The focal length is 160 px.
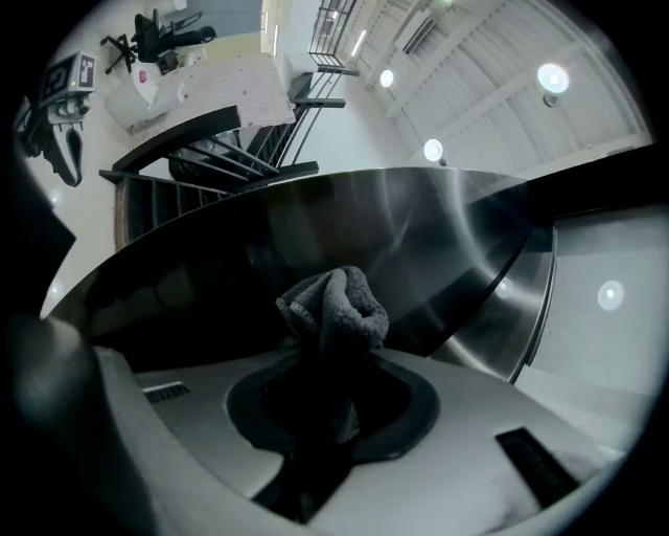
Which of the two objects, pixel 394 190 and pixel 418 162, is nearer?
pixel 394 190

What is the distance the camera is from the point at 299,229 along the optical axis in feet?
0.409

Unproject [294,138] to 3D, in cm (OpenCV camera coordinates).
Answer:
(-68.5, -199.9, 213.5)

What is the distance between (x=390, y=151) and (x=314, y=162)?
3054 millimetres

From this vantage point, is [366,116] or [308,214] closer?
[308,214]

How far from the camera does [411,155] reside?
399.2cm

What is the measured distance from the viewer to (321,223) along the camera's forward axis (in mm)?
130

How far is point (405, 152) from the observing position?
3.946 metres

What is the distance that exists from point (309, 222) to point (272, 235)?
0.105ft

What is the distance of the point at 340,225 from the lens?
0.440ft

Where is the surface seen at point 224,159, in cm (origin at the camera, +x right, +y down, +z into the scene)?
(-116.3, -106.1, 126.0)

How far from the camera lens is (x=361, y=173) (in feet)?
0.452

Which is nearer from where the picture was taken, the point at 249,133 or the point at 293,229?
the point at 293,229

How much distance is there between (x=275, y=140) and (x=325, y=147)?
1.489 meters

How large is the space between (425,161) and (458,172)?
194.58 inches

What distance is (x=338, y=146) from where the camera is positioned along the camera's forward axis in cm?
333.6

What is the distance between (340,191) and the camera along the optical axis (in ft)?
0.437

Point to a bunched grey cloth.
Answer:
(335,302)
